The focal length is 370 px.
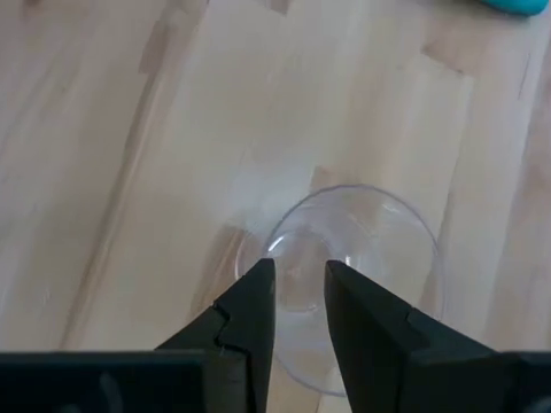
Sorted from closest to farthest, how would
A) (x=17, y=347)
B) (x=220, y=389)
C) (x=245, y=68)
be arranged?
(x=220, y=389)
(x=17, y=347)
(x=245, y=68)

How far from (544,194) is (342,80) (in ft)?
0.569

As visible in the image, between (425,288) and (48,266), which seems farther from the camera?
(425,288)

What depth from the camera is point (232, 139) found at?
22.0cm

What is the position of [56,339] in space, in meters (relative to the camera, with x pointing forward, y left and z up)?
(0.190, 0.115, -0.069)

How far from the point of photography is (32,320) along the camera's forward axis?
188 millimetres

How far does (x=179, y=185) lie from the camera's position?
21.1cm

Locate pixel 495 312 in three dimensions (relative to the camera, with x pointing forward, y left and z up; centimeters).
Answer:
(25.7, -15.1, -7.3)

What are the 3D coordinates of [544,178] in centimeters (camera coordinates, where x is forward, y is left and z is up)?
(27.5, -19.8, 2.1)

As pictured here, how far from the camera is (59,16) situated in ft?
0.660

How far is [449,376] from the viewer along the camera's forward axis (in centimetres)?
4.5

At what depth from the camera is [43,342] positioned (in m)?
0.188

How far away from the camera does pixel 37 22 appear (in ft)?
0.650

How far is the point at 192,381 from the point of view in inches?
1.37

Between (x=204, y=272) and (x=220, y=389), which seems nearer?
(x=220, y=389)

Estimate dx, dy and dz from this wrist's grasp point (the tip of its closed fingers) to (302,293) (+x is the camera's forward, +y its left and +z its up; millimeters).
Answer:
(115, -8, -32)

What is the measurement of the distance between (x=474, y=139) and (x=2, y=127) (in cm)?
29.2

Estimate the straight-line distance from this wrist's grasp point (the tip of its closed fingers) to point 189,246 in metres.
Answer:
0.116

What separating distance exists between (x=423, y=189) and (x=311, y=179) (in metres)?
0.078

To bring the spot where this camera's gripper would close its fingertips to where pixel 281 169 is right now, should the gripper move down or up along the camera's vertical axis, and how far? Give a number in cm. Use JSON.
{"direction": "up", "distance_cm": 4.3}

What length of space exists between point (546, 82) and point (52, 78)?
0.336 metres

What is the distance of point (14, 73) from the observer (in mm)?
194

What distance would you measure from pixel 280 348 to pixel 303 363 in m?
0.017

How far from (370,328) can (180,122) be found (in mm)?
177

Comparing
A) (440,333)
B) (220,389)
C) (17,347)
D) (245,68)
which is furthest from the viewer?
(245,68)

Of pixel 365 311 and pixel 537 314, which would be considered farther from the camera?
pixel 537 314

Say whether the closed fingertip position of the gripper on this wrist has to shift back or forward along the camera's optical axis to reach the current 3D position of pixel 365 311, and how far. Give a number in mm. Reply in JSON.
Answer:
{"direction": "back", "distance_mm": 37}
